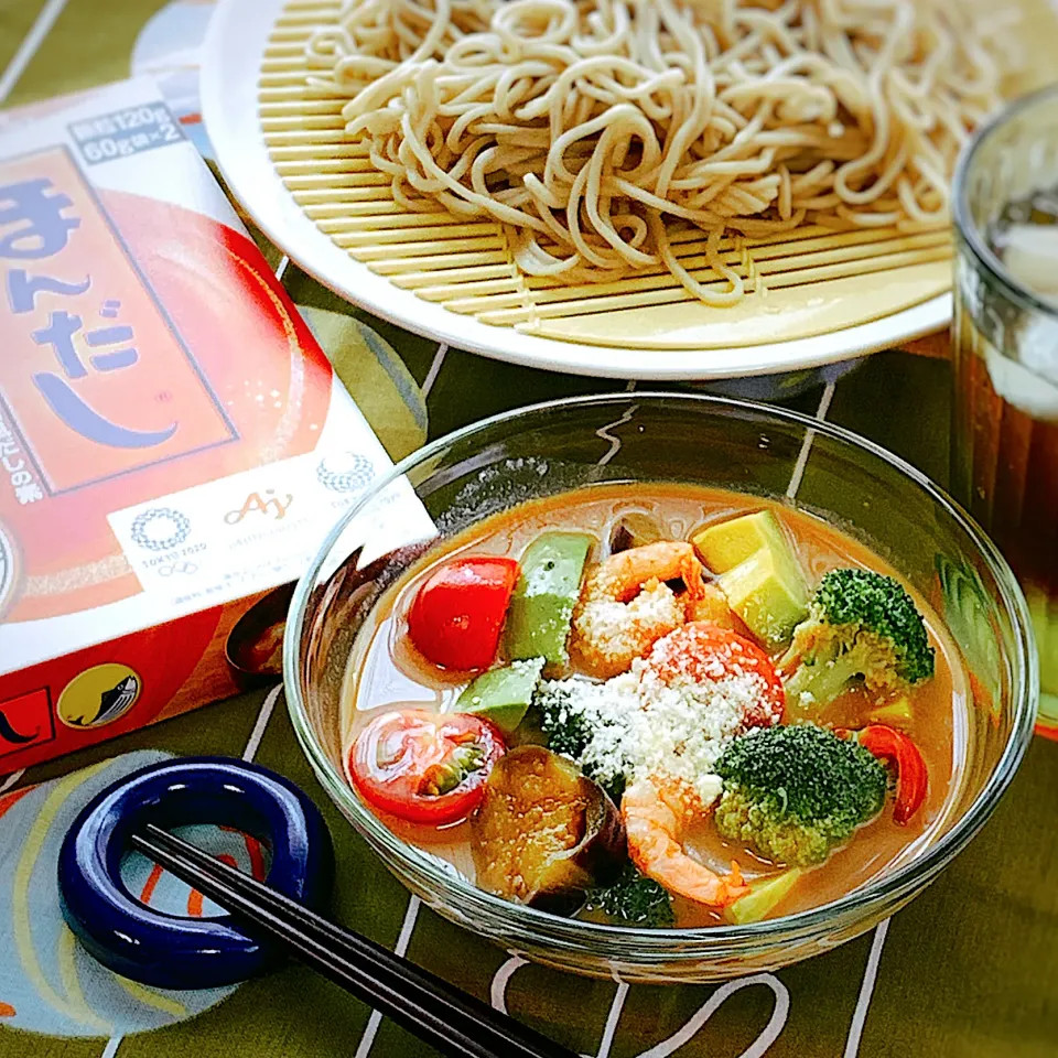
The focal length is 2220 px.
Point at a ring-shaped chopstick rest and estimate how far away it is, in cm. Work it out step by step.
Pixel: (171, 808)
Opposite edges: (69, 927), (312, 803)
Size in the image = sqrt((312 - 69)**2 + (927 - 803)**2) = 273 px
Physical size ~ 5.7 cm
Depth = focal length * physical size / size in the image = 2220 * 5.7 / 273 = 46.4 cm
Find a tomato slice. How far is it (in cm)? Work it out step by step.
Pixel: (424, 764)
Opposite edges: (349, 769), (503, 754)
Size in the image = sqrt((503 - 349)**2 + (769 - 754)**2) = 155 px
Physical size ~ 3.2 cm
Depth = focal length * physical size / size in the image = 2220 * 3.2 / 155 = 45.8 cm
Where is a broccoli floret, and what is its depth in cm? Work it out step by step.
Pixel: (797, 790)
Opposite edges: (720, 799), (887, 779)
Size in the image = sqrt((887 - 720)**2 + (799 - 779)**2) = 168 px
Physical size ~ 3.4 cm
Depth = focal length * physical size / size in the image = 2220 * 3.4 / 168 = 44.9 cm
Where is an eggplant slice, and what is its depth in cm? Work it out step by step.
Pixel: (546, 832)
Opposite edges: (510, 751), (576, 907)
Size in the image = sqrt((576 - 510)**2 + (907 - 751)**2) = 169 px
Physical size ~ 3.4 cm
Depth = focal length * physical size / size in the image = 2220 * 3.4 / 169 = 44.7 cm
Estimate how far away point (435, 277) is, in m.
0.568
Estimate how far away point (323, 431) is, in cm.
54.1
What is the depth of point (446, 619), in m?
0.489
